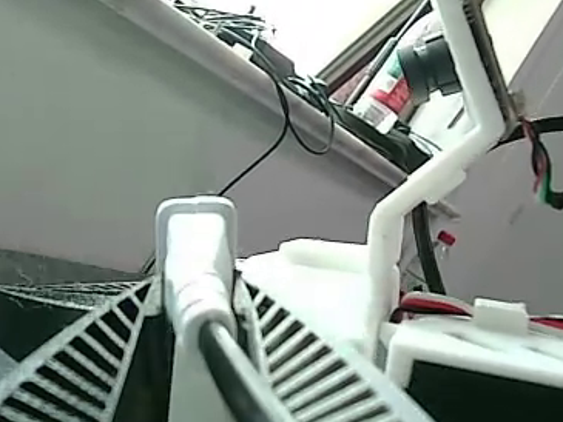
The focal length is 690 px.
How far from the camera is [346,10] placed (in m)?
1.15

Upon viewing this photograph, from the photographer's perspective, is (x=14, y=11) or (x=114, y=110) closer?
(x=14, y=11)

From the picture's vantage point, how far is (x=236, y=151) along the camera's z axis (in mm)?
816

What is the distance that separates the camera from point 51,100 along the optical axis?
582 mm

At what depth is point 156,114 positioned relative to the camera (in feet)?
2.25

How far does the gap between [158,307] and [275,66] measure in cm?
65.3

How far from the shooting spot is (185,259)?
0.12 meters

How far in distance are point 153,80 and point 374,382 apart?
59.3 centimetres

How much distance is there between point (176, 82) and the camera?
2.228 ft

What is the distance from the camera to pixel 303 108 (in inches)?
32.11

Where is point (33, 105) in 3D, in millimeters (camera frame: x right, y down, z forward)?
(-209, -89, 570)

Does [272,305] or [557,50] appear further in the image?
[557,50]

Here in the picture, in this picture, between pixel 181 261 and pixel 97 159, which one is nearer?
pixel 181 261

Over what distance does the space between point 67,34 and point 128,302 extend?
1.595 feet

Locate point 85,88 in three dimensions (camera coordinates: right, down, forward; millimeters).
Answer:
(-173, -109, 602)

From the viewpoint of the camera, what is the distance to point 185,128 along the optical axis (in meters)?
0.73

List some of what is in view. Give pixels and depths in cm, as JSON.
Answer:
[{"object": "white corded plug", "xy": [195, 247], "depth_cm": 12.8}]

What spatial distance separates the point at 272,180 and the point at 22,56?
40.6 centimetres
